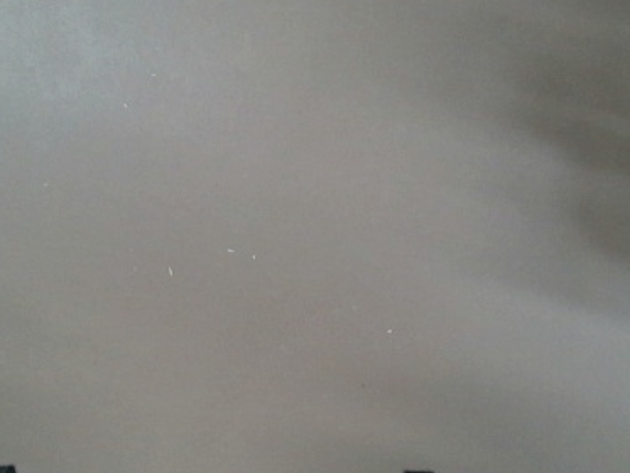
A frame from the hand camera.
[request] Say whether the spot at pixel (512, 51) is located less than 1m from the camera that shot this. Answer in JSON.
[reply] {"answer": true}
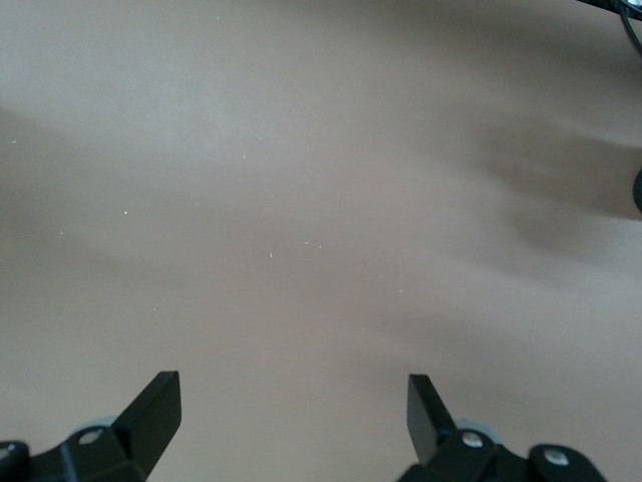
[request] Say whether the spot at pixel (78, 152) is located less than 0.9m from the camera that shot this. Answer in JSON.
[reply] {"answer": true}
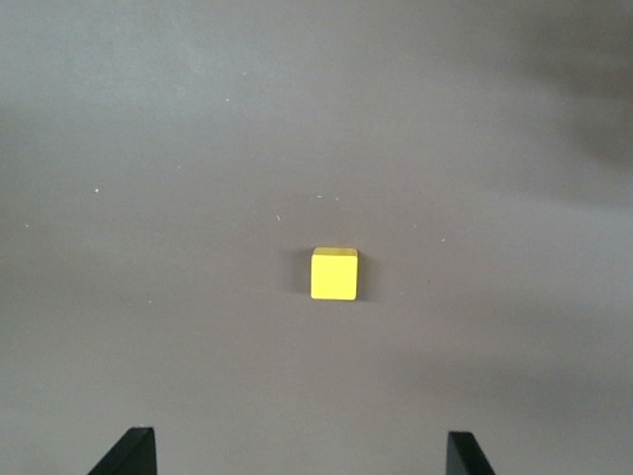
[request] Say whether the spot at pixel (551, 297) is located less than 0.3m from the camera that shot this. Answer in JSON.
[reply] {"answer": false}
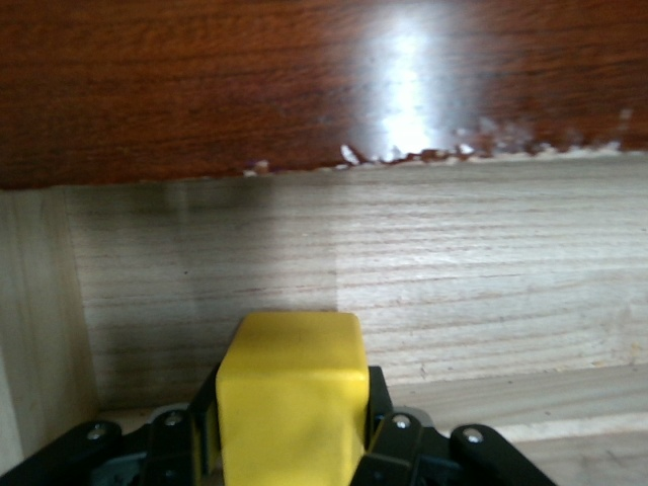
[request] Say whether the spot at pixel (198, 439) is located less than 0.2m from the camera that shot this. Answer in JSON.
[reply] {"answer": true}
